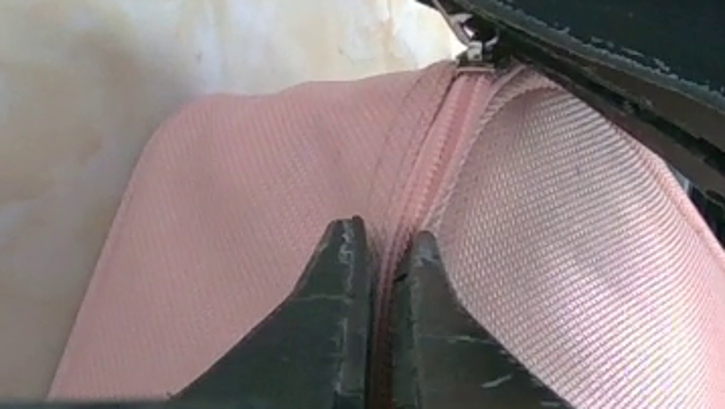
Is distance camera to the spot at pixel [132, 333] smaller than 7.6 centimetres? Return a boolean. False
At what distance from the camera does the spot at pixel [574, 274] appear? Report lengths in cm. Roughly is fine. 18 centimetres
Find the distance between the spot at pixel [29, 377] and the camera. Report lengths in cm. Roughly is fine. 18 centimetres
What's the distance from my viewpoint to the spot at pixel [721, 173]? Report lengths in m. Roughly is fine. 0.15 metres
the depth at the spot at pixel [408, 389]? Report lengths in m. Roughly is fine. 0.08 metres
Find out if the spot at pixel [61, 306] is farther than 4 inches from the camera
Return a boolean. True
